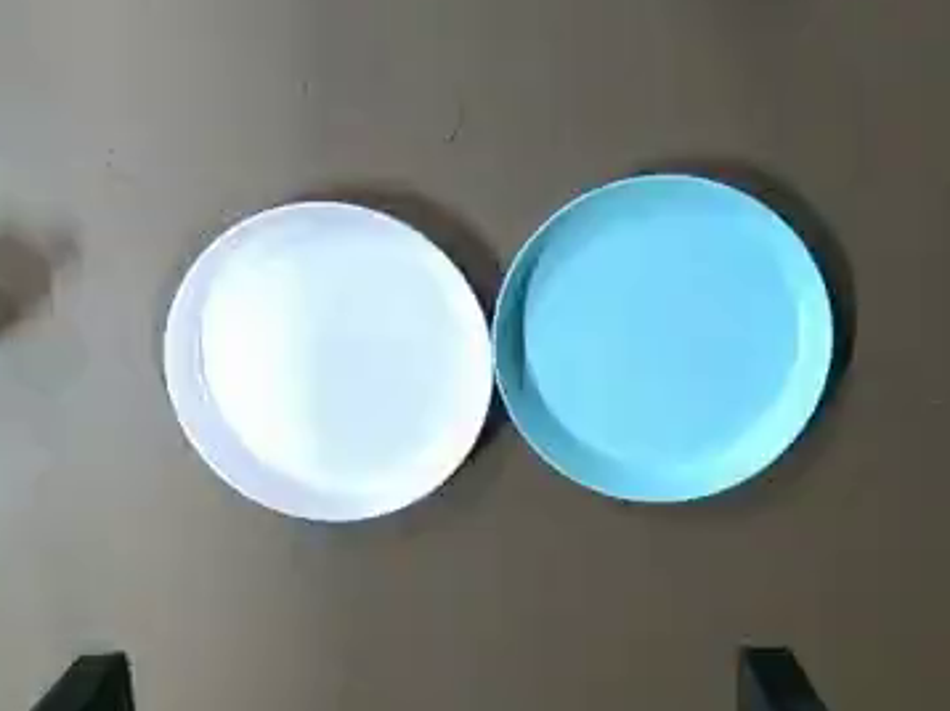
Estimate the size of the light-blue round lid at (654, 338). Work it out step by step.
True size ≈ 18.4 cm
Edges: (494, 338), (831, 338)
Apparent size = 831 - 494 = 337 px
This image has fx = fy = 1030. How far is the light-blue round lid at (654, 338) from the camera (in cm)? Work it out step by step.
Distance from the camera = focal length · true size / apparent size = 1030 · 18.4 / 337 = 56.2 cm
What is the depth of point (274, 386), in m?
0.591
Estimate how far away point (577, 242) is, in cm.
56.2
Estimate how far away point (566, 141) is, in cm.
55.4
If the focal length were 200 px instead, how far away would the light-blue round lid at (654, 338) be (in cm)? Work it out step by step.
Distance from the camera = focal length · true size / apparent size = 200 · 18.4 / 337 = 10.9 cm
